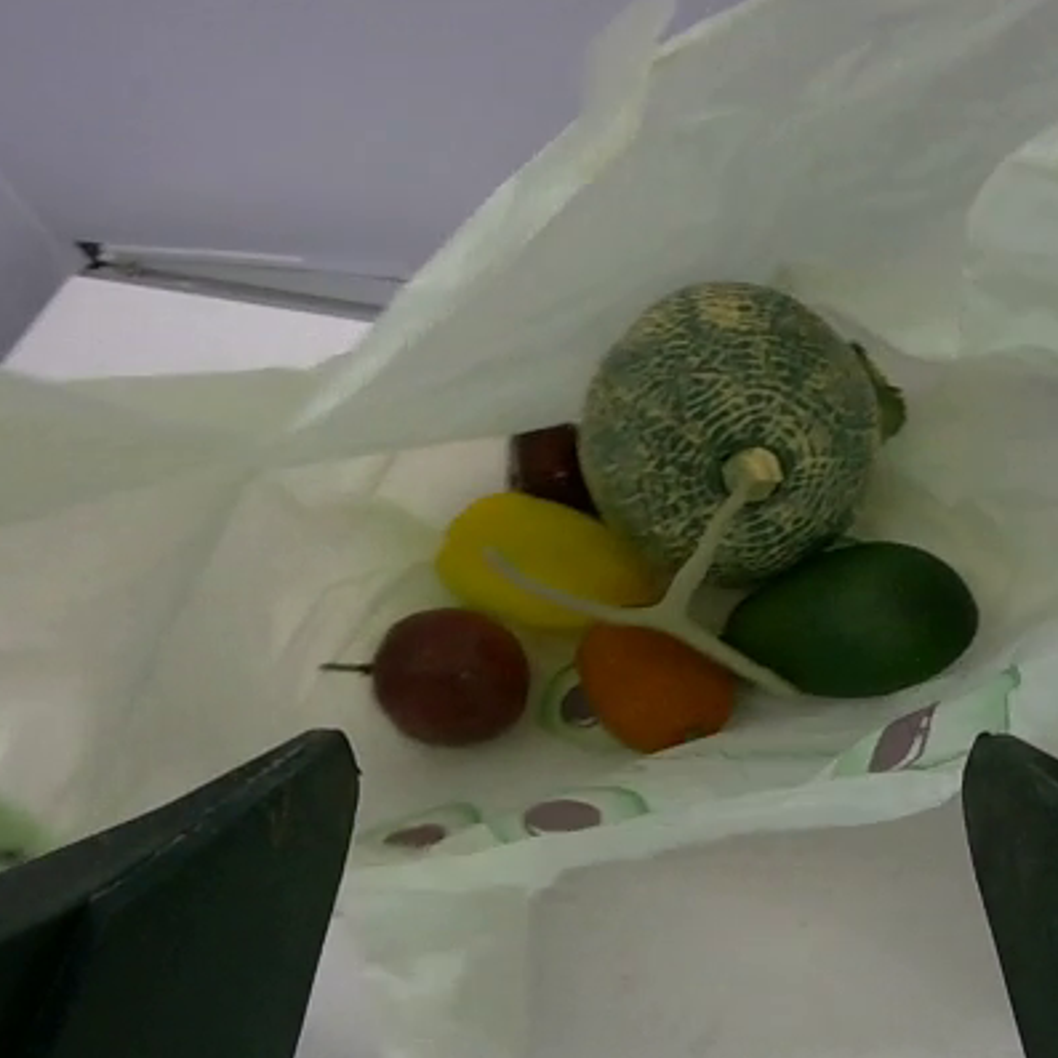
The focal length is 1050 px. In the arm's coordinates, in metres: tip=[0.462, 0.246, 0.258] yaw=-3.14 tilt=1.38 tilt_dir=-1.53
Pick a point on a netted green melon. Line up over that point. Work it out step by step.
Netted green melon: at (731, 433)
Going straight down, the gripper lands at: (809, 1023)
Gap right in the image ≈ -0.003 m
Gap up in the image ≈ 0.158 m
Image right, in the arm's axes = (cos(yaw), sin(yaw)) = (cos(-3.14), sin(-3.14)) = (-1.000, -0.002)
Image up, in the arm's axes = (-sin(yaw), cos(yaw)) = (0.002, -1.000)
Move = gap right * image right + gap up * image up = -0.003 * (-1.000, -0.002) + 0.158 * (0.002, -1.000) = (0.003, -0.158) m
New position = tip + move = (0.462, 0.246) + (0.003, -0.158) = (0.465, 0.088) m
Length of the move = sqrt(0.003^2 + (-0.158)^2) = 0.158 m
Lined up to begin with (within 0.02 m)? 0.158 >= 0.02, so no
